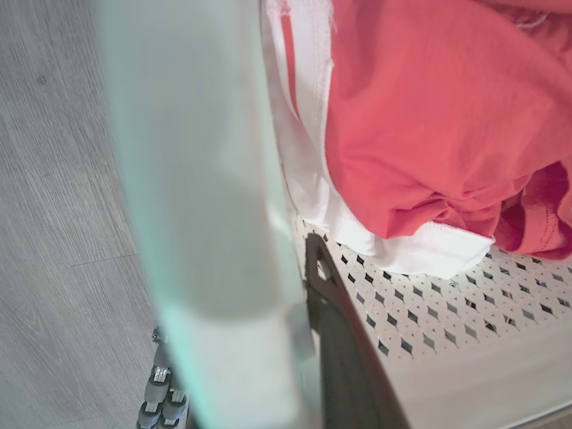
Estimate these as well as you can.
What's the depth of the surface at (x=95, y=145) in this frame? 0.370 m
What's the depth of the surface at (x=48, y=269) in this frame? 0.425 m
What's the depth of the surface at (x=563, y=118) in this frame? 0.103 m
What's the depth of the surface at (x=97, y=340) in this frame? 0.481 m
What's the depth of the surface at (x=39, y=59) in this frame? 0.329 m
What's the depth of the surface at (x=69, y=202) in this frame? 0.393 m
